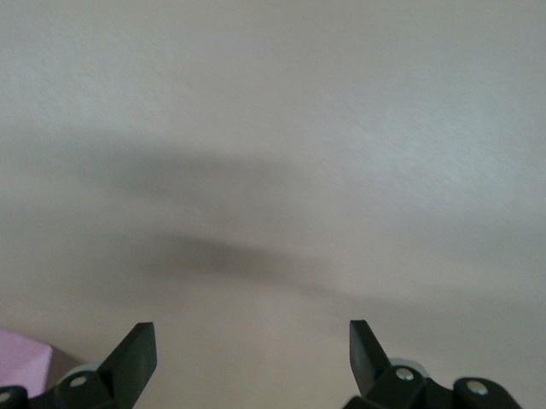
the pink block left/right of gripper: left
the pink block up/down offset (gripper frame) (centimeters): 8.6 down
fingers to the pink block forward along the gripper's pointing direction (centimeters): 11.3
